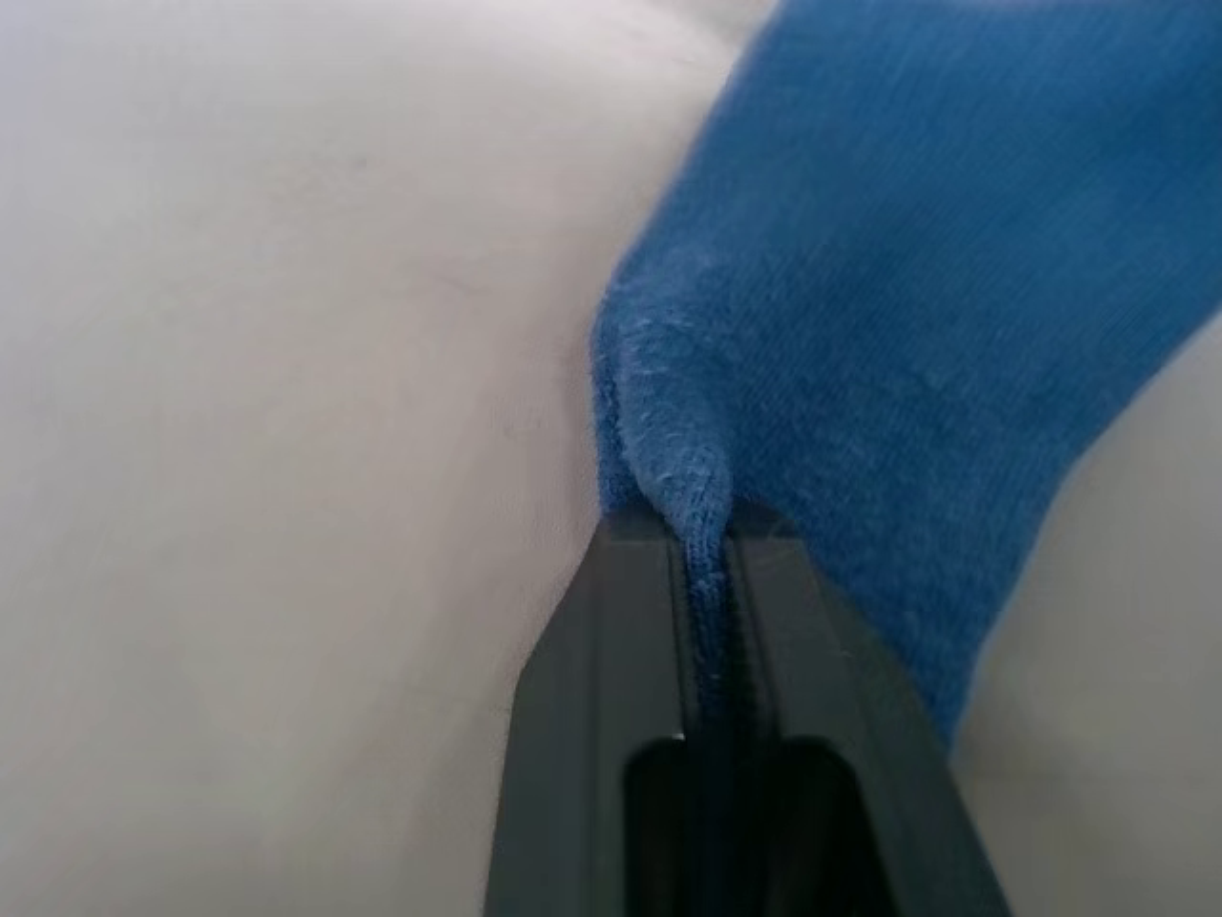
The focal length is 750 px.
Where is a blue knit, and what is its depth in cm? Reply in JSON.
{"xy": [930, 243], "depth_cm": 11.7}
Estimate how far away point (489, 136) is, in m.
0.14
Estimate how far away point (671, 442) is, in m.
0.09
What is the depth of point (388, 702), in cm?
8.8
